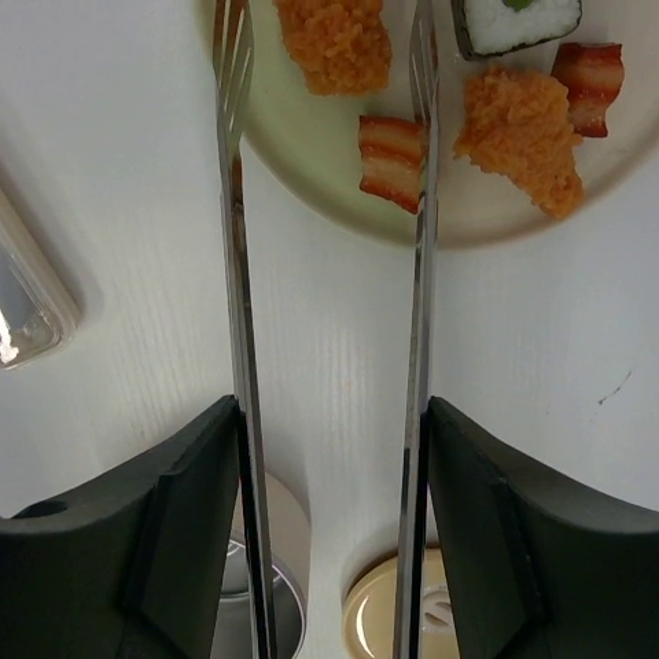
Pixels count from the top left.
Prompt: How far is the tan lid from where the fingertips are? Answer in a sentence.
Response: The gap from the gripper tips to the tan lid is around 0.230 m.

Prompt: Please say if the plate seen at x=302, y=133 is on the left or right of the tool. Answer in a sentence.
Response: To center on the plate seen at x=302, y=133, the arm must translate left.

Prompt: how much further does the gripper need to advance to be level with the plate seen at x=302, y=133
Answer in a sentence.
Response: Ignoring sideways offset, the plate seen at x=302, y=133 is ahead of the fingertips along the gripper's pointing direction by 0.135 m.

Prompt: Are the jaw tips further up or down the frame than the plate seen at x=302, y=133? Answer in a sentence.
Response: In the frame, the jaw tips appear further down.

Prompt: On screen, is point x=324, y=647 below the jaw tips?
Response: Yes.

